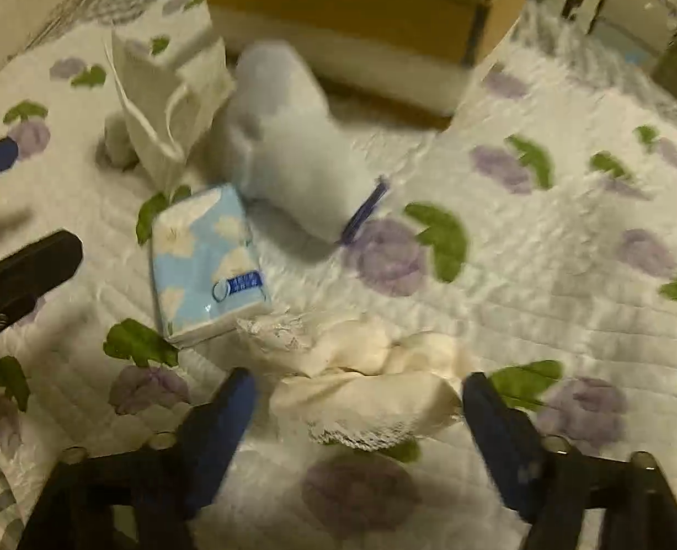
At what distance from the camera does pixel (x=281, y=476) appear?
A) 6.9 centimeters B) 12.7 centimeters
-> B) 12.7 centimeters
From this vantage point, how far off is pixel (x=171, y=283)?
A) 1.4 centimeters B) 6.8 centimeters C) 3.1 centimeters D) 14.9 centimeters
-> D) 14.9 centimeters
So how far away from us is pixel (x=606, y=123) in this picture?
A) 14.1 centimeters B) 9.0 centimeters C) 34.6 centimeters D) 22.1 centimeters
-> D) 22.1 centimeters
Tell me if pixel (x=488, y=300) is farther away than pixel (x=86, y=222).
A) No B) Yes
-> A) No
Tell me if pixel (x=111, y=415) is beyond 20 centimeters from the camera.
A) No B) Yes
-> A) No
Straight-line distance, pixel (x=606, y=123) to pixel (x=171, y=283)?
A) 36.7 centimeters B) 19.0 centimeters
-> A) 36.7 centimeters
